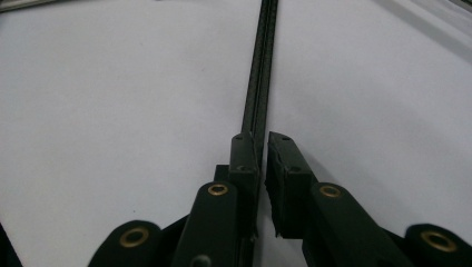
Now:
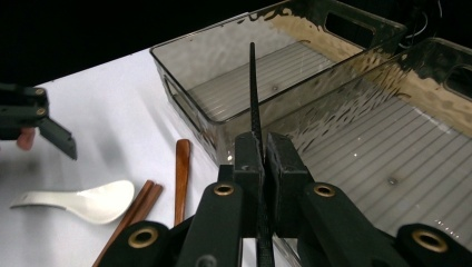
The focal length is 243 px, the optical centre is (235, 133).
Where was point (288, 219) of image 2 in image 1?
on the gripper
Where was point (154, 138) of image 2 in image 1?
out of view
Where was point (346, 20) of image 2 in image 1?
out of view
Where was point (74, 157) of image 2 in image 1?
out of view
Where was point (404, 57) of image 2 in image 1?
out of view
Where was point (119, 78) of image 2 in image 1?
out of view
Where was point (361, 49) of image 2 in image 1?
out of view
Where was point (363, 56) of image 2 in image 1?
out of view
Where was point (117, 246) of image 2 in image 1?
on the gripper
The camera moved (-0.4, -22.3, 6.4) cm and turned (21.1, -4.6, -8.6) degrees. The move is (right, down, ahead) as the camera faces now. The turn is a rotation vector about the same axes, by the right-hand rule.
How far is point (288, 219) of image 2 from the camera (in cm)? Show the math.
Same point in image 1: it moves with the camera, so can't triangulate
Estimated depth ≈ 7.5 cm
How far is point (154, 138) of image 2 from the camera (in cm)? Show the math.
Same point in image 1: out of view, so can't triangulate
Estimated depth ≈ 28.9 cm
